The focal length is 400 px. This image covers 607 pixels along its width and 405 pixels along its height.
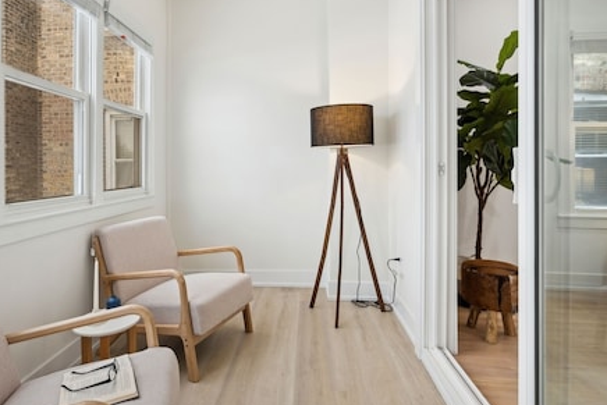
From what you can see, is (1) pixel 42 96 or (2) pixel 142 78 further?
(2) pixel 142 78

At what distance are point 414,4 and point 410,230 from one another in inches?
57.4

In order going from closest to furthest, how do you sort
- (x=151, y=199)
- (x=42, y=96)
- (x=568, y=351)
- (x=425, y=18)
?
(x=568, y=351) → (x=42, y=96) → (x=425, y=18) → (x=151, y=199)

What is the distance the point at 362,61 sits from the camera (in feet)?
11.0

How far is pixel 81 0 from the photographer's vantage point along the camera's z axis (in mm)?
2154

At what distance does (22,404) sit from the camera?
1203 mm

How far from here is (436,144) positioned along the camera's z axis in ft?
7.76

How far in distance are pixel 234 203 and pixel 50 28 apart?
7.06ft

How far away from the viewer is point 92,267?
237 cm

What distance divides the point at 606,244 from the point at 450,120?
140 centimetres

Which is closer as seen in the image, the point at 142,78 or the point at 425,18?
the point at 425,18

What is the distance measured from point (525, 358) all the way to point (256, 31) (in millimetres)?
3323

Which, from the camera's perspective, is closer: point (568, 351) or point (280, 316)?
point (568, 351)

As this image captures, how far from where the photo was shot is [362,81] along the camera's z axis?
11.1 feet

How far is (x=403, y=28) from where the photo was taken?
283cm

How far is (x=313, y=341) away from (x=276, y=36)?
8.80ft

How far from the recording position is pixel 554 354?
129 centimetres

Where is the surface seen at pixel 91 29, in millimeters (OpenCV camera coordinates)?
(-1405, -1140, 2382)

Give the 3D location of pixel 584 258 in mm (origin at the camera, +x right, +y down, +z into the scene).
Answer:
(735, 142, 1170)

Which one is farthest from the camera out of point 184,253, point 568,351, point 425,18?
point 184,253

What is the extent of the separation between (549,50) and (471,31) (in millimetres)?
2530

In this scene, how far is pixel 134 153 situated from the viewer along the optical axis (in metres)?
3.19

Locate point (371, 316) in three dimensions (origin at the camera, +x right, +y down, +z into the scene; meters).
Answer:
(0.49, 0.86, 3.16)
